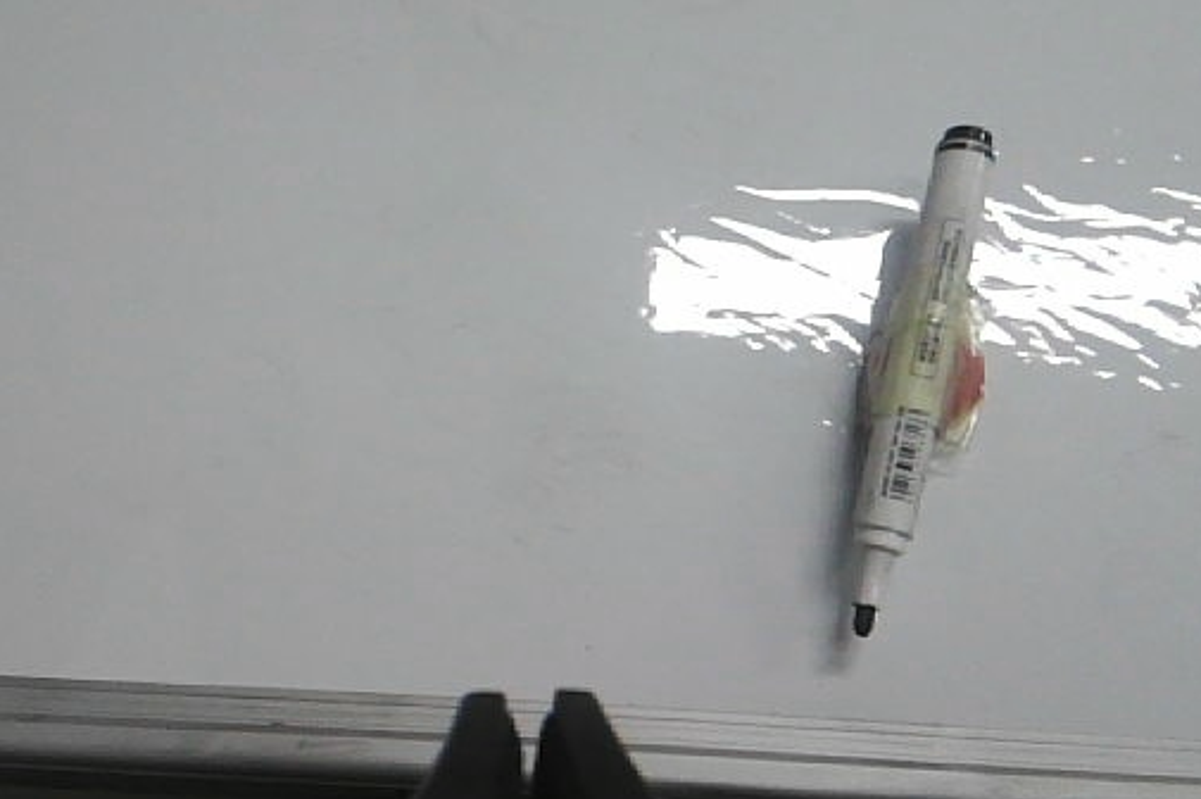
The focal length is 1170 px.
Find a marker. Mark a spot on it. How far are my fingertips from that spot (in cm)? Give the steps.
Where the fingertips would meet: pixel (526, 775), depth ~ 11.6 cm
Marker: pixel (921, 360), depth ~ 29.5 cm
Ahead = object depth - fingertip depth = 29.5 - 11.6 = 17.9 cm
Right of the fingertips ~ 9.8 cm
Down from the fingertips ~ -5.4 cm
Straight-line distance = sqrt(ahead**2 + right**2 + down**2) = sqrt(17.9**2 + 9.8**2 + (-5.4)**2) = 21.1 cm
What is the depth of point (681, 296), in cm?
32.9
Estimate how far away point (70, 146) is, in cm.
34.8
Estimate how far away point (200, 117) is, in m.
0.351
